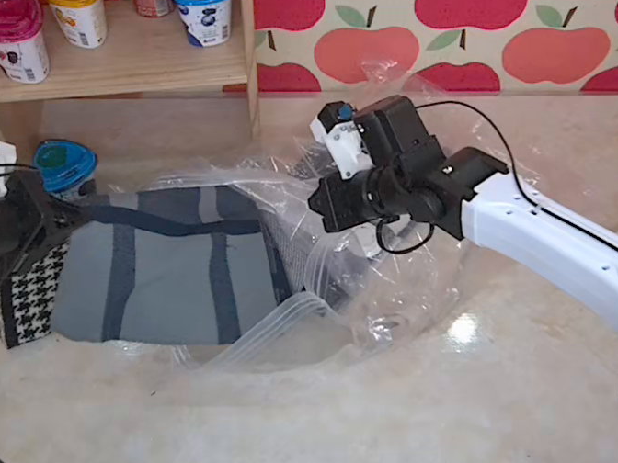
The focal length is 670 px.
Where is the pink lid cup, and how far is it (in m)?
(11, 23), 0.877 m
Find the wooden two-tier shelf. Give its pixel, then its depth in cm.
(33, 13), 89.8 cm
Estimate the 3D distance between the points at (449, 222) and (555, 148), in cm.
61.6
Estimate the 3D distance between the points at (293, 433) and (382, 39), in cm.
66.7
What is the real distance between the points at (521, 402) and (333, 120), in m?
0.459
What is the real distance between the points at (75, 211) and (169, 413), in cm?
31.4
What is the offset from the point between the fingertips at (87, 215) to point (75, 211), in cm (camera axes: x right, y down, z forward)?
-0.8, -0.5, -1.6
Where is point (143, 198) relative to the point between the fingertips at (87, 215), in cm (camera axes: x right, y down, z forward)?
5.2, -1.6, 4.8
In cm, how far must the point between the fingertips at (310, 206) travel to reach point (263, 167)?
8.0
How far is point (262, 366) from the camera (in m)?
0.791
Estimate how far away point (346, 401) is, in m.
0.881
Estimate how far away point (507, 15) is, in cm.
114.0
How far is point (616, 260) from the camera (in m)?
0.524
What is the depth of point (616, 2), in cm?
112.4
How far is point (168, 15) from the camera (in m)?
1.040
